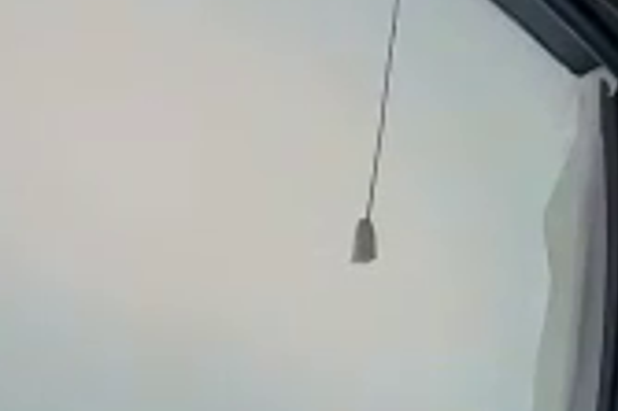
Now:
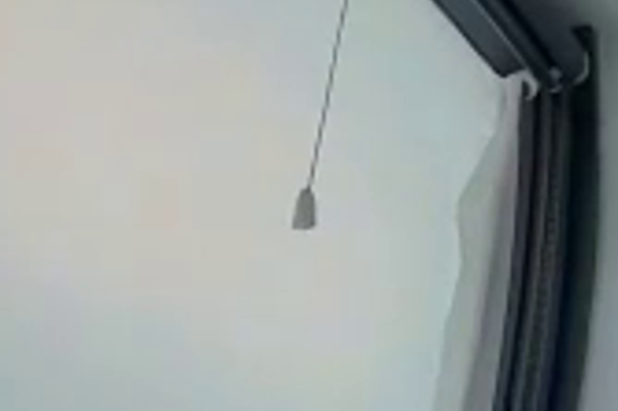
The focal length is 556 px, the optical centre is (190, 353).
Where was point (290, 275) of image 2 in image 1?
[359, 308]
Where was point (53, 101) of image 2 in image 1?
[105, 151]
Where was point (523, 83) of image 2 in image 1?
[601, 80]
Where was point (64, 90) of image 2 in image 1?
[116, 138]
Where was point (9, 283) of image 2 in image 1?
[71, 333]
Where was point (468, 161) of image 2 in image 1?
[550, 167]
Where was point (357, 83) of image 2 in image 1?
[420, 99]
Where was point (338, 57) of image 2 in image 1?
[398, 74]
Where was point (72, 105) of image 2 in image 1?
[124, 152]
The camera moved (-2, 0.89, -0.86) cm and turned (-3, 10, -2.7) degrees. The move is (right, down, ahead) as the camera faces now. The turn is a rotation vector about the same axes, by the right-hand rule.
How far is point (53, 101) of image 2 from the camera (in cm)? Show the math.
In image 1: (105, 151)
Lens distortion: too large to triangulate
Depth ≈ 33.9 cm
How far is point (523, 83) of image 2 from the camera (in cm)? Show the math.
In image 1: (601, 80)
Lens distortion: too large to triangulate
Depth ≈ 61.0 cm
